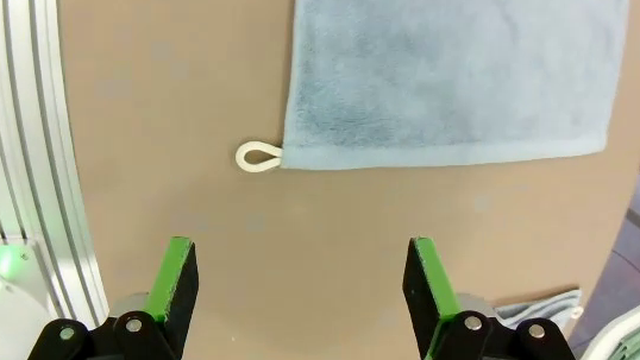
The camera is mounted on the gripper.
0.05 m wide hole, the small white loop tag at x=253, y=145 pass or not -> Yes.
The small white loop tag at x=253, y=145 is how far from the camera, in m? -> 0.291 m.
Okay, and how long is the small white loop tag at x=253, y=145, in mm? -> 31 mm.
